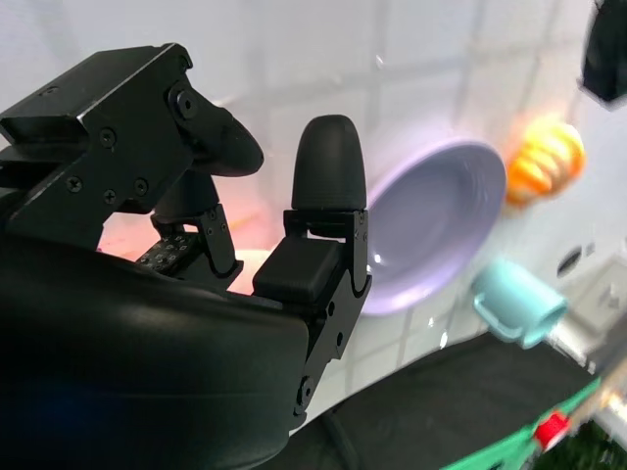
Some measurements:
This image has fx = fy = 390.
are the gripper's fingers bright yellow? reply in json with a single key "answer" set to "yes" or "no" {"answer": "no"}
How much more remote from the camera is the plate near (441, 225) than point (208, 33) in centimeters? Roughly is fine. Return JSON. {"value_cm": 20}
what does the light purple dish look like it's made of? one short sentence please it looks like smooth, slightly shiny plastic or ceramic.
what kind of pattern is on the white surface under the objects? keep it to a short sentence it has a grid of faint grey lines, like square tiles.
